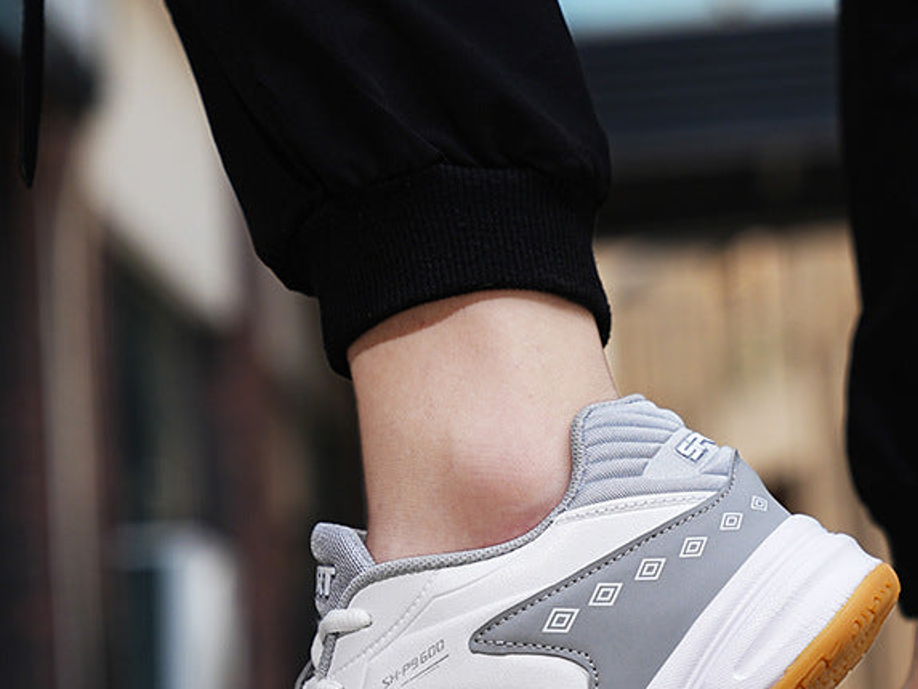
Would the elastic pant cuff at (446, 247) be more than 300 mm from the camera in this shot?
Yes.

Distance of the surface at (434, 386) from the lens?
It's 775 mm away.

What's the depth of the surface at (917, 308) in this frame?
That's 917 mm.

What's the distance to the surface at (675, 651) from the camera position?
777 mm.

